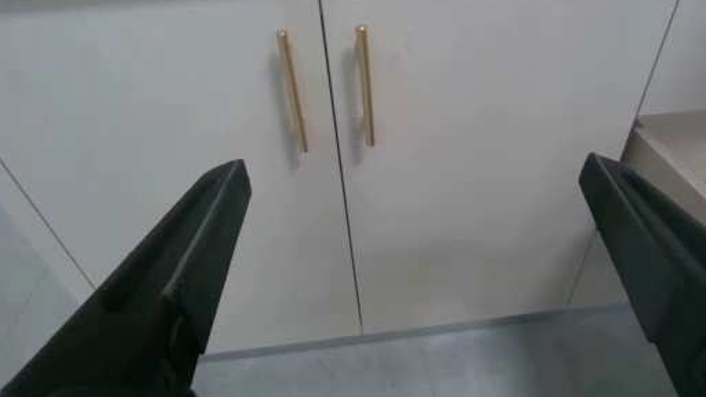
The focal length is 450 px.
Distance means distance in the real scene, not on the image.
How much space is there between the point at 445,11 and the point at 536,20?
0.105 meters

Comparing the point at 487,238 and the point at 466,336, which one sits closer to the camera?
the point at 487,238

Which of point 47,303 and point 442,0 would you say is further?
point 47,303

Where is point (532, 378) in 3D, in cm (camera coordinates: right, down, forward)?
(35.2, 35.3, 88.3)

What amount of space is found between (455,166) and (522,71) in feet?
0.490

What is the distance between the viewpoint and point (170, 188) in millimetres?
578

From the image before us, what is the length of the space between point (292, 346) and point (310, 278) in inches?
11.53

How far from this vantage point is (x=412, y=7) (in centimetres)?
45.9

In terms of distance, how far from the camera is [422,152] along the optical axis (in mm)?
586

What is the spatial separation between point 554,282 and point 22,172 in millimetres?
809

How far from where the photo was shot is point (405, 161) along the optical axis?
59.2cm

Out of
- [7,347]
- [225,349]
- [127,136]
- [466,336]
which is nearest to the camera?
[127,136]

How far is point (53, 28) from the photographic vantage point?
44.1 centimetres

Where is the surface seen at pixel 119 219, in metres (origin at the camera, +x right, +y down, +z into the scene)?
(-0.297, 0.026, 0.602)

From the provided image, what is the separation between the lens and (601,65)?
528 mm

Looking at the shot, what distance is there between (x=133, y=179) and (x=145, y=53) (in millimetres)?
166

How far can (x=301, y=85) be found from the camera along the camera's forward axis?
50.5 centimetres

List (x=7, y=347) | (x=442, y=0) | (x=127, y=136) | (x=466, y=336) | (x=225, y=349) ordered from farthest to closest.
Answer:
(x=466, y=336) → (x=225, y=349) → (x=7, y=347) → (x=127, y=136) → (x=442, y=0)

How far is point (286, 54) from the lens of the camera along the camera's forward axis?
0.454 meters

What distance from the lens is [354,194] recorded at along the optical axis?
0.622 meters

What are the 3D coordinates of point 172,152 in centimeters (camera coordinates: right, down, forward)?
(-21.1, -5.4, 54.5)

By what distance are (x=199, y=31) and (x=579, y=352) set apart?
0.900 metres

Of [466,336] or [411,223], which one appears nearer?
[411,223]
